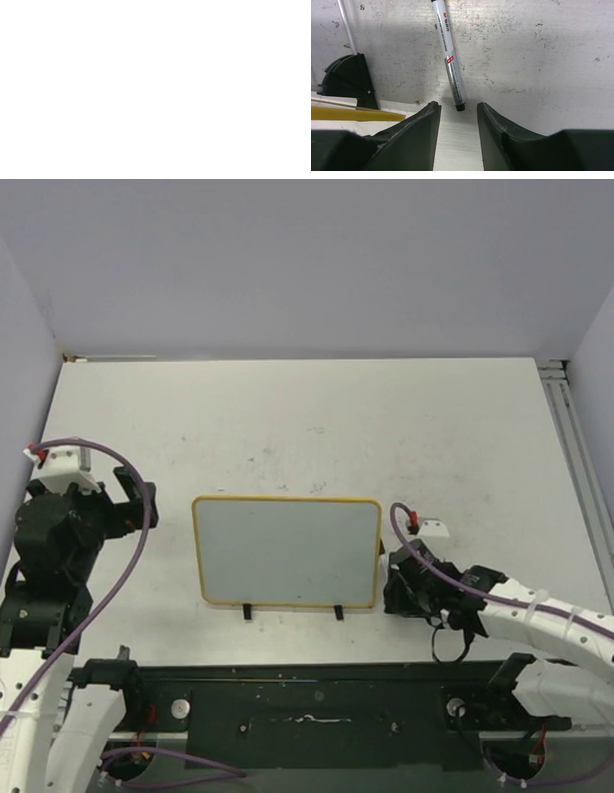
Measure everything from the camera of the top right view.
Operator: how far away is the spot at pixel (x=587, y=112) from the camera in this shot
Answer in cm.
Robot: 13.7
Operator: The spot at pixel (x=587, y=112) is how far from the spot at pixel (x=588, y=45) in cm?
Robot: 6.0
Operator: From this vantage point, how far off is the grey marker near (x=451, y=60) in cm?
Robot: 13.9
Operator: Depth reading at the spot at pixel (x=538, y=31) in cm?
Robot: 12.5
